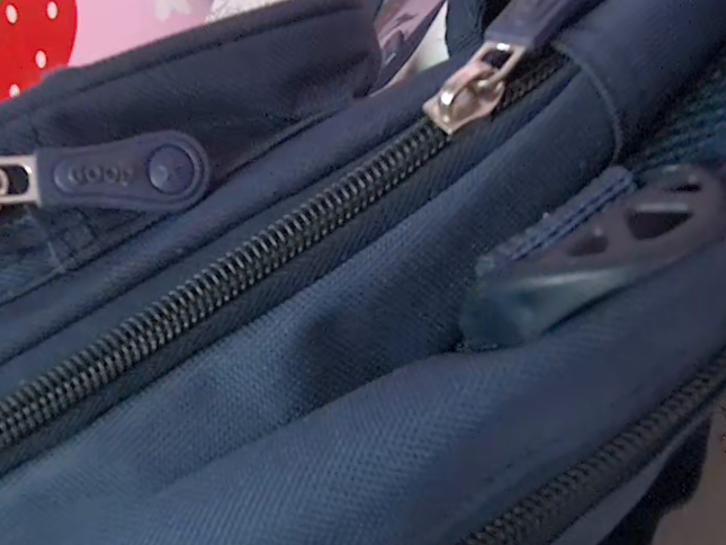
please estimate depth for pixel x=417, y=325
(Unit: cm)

14.4 cm

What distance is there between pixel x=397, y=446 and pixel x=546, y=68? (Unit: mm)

84 mm

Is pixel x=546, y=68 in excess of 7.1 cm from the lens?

Yes

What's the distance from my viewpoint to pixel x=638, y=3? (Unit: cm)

15.1 cm

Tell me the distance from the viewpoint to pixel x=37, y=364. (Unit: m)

0.146 m

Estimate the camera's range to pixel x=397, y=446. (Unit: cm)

10.9 cm

